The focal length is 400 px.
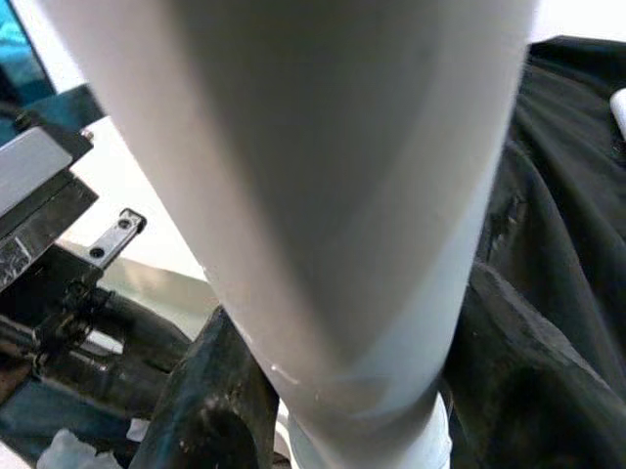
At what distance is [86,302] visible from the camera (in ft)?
0.476

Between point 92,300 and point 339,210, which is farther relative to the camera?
point 92,300

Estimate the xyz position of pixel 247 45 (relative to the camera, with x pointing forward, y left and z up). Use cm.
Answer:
(3.9, 0.6, 1.8)

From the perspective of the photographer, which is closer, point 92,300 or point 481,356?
point 481,356

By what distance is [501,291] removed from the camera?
2.66 inches

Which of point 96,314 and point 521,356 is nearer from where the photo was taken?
point 521,356

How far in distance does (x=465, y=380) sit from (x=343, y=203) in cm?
3.7

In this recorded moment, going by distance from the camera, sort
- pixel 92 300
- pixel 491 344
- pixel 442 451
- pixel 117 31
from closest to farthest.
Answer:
1. pixel 117 31
2. pixel 491 344
3. pixel 442 451
4. pixel 92 300

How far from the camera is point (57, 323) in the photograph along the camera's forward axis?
0.135 meters

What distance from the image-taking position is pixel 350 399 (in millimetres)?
61

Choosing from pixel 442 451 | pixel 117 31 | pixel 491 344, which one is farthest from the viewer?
pixel 442 451

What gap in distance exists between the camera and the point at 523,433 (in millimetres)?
57

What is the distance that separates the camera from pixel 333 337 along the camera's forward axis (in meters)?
0.055

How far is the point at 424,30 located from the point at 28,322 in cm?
14.4

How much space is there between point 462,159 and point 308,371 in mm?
37

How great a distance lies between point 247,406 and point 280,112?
0.140ft

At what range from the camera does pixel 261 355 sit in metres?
0.062

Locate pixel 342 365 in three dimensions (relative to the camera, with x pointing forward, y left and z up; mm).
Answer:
(57, -4, -20)

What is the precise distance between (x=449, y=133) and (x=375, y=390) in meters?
0.039

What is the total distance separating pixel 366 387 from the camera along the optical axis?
0.060 metres

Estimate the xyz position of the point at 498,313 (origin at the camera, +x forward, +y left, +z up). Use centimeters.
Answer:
(6.4, -3.0, -1.4)

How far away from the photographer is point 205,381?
2.30 inches

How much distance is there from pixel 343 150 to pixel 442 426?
0.068 m
